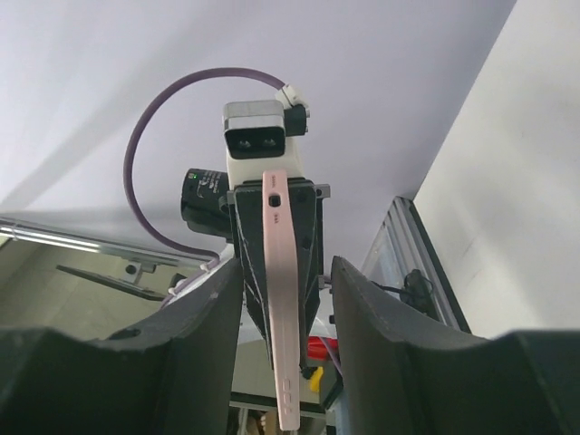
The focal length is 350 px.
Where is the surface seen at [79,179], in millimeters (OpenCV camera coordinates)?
(-473, -95, 784)

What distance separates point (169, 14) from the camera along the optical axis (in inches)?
22.79

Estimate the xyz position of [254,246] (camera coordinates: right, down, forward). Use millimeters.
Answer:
(-26, 17, 249)

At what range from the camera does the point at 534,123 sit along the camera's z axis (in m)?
0.41

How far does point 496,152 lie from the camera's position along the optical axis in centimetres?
46.9

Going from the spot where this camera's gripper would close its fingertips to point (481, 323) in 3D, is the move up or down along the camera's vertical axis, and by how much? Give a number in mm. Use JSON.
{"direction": "down", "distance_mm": 107}

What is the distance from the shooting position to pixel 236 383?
107.37 inches

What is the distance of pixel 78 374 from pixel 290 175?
241mm

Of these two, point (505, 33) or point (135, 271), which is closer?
point (505, 33)

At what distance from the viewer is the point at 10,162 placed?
76.6 centimetres

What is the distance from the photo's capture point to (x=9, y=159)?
76.1 cm

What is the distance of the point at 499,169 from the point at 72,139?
778mm

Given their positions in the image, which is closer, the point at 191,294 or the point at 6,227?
the point at 191,294

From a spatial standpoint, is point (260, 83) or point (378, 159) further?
point (378, 159)

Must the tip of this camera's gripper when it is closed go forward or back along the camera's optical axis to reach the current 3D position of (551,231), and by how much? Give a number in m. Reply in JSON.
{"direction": "forward", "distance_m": 0.208}

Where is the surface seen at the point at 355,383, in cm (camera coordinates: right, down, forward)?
(1.8, 4.6, 9.9)

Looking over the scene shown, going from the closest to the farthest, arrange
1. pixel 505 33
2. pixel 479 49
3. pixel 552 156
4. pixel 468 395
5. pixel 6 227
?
pixel 468 395, pixel 552 156, pixel 505 33, pixel 479 49, pixel 6 227

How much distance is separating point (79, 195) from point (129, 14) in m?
0.42

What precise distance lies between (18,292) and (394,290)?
3258mm

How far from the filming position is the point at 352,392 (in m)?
0.10

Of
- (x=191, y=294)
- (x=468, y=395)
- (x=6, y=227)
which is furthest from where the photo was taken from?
(x=6, y=227)

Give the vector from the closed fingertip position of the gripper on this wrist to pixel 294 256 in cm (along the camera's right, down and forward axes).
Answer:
(0.3, -0.4, -0.5)

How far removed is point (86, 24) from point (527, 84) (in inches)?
26.73

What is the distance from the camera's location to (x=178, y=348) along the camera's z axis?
0.07 m

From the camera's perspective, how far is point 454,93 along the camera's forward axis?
64.2cm

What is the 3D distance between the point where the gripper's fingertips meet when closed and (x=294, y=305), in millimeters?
20

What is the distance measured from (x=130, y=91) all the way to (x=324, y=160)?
396 mm
